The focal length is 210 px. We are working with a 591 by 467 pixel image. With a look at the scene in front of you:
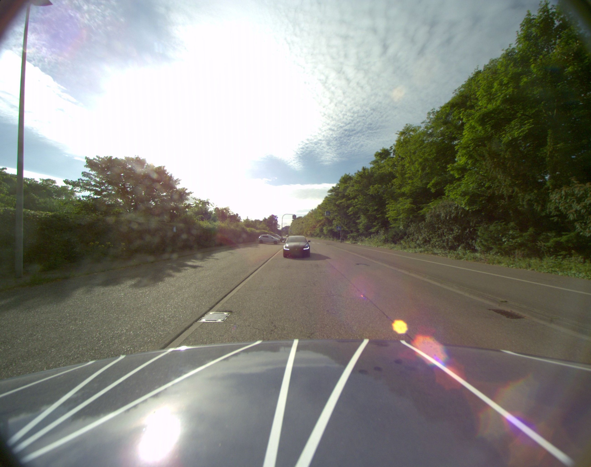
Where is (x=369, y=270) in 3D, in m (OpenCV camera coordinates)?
(3.91, 1.85, 11.18)

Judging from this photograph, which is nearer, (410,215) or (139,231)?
(139,231)

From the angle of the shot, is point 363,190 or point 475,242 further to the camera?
point 363,190

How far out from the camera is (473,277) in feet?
28.2

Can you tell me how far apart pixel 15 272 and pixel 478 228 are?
20574mm

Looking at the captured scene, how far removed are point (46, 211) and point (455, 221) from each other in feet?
136

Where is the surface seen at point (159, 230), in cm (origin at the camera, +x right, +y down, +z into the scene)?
(-883, -36, 1333)

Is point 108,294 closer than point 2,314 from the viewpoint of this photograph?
No

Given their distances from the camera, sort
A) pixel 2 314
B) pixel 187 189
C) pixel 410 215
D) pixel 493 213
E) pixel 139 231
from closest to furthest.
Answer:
1. pixel 2 314
2. pixel 139 231
3. pixel 493 213
4. pixel 410 215
5. pixel 187 189

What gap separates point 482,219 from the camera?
1189cm

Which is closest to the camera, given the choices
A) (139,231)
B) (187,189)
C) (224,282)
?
(224,282)

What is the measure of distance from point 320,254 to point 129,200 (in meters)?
21.5

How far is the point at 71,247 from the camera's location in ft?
26.6

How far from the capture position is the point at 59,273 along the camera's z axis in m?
7.59

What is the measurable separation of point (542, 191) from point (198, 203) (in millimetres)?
35041

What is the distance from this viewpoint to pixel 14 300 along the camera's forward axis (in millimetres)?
4951

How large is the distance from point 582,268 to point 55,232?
20.0m

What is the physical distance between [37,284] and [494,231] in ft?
60.3

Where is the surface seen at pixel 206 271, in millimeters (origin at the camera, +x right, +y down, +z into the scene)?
(-4057, 1595, 9362)

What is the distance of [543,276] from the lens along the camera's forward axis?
7.87 m

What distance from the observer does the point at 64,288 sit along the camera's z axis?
6.06 metres

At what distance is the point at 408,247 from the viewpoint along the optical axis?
17.6 metres

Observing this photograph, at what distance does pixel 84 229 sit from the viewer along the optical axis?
8.58m
